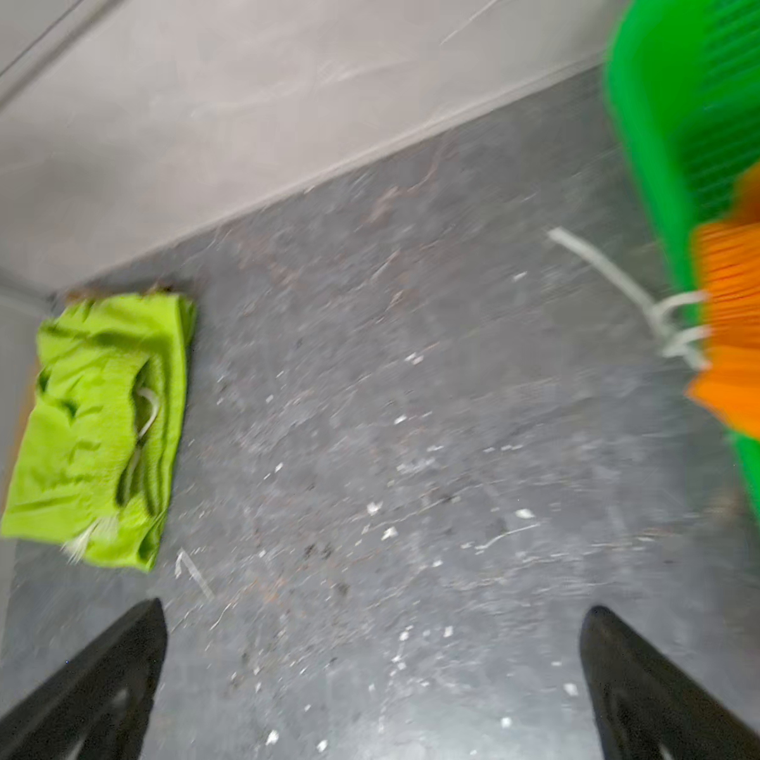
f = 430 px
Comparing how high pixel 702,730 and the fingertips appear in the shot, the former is lower.
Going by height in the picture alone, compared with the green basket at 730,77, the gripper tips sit lower.
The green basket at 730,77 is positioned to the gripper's right.
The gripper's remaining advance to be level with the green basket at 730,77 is 11.0 inches.
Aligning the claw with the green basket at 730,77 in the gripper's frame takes 9.7 inches right and 5.1 inches up.
